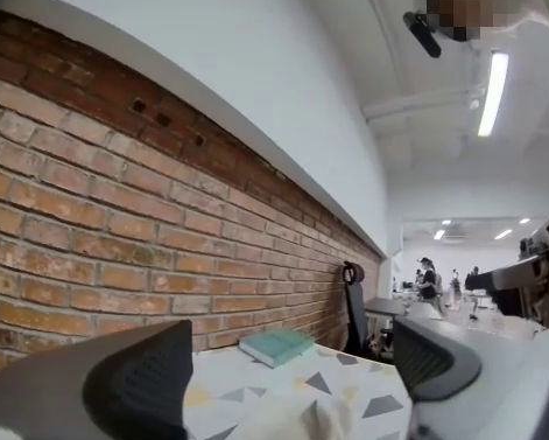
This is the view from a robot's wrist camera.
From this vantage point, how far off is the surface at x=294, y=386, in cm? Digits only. 32
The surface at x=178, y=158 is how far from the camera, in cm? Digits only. 44
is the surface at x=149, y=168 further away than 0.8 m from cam No.
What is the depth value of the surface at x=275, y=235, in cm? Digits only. 71
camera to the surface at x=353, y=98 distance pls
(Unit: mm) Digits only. 1348
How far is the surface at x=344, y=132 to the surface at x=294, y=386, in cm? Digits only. 130
